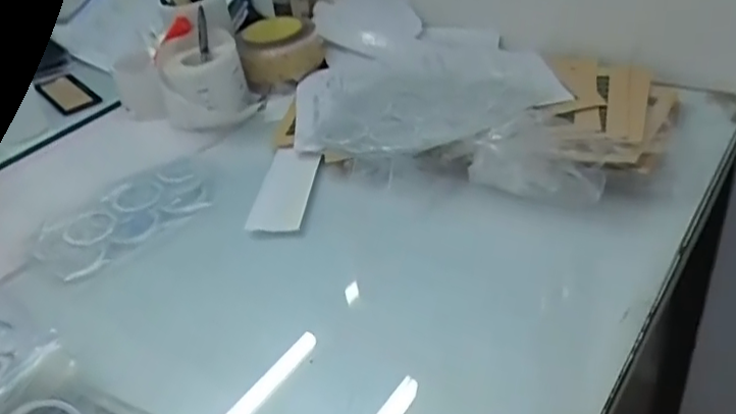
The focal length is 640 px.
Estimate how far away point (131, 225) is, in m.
0.640
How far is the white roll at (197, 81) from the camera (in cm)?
80.3
